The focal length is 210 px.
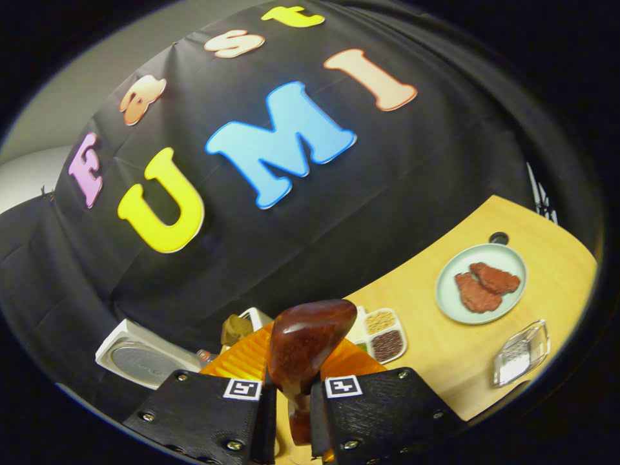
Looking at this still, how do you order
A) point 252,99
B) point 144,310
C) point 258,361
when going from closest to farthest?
point 258,361 < point 252,99 < point 144,310

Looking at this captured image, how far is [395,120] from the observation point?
0.491m

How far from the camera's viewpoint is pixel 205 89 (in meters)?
0.446

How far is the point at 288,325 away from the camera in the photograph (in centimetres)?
6.4

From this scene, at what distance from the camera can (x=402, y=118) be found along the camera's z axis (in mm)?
487

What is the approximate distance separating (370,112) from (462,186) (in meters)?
0.399

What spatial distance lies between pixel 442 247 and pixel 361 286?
0.302 m

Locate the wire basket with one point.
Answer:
(521, 352)

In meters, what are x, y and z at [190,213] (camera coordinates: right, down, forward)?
(-0.358, -0.067, 0.551)

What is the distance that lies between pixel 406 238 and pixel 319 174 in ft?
1.136

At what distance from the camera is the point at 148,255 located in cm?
58.6

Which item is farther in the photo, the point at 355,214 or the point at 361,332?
the point at 355,214

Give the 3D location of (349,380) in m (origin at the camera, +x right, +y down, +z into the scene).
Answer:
(0.018, 0.069, 0.064)

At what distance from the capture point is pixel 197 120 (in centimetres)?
47.5

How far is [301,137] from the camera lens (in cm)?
51.5

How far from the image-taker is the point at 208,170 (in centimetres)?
52.7

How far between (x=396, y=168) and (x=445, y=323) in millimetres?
469

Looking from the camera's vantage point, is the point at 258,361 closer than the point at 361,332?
Yes
